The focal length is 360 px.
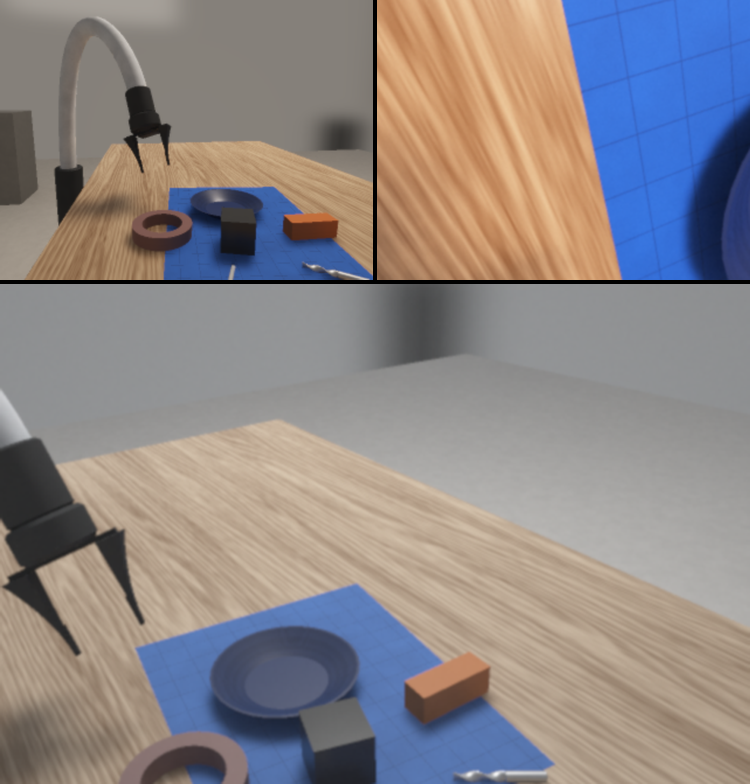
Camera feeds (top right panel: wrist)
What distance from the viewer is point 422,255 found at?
168 mm

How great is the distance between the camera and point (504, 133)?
0.162m

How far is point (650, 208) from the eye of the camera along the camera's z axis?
0.654ft

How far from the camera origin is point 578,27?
157 millimetres

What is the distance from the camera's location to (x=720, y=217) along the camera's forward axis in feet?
0.716
